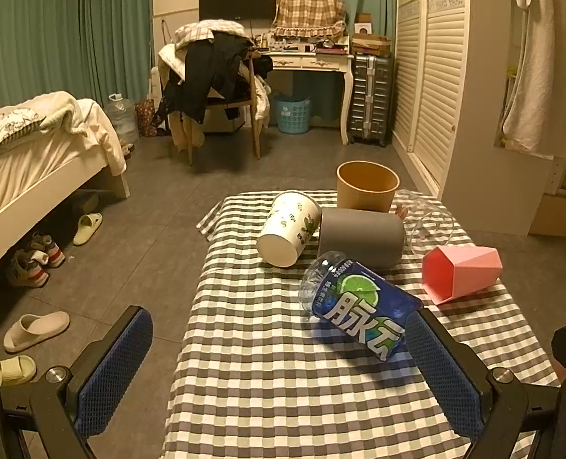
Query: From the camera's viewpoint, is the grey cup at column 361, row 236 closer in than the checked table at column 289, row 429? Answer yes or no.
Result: no
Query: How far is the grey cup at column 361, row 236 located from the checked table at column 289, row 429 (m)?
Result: 0.221
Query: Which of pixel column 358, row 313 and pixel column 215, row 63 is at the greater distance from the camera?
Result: pixel column 215, row 63
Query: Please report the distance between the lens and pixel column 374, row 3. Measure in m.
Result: 2.010
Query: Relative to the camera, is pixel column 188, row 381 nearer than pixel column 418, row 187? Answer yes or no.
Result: yes
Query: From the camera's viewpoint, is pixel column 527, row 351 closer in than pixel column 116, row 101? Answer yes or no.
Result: yes
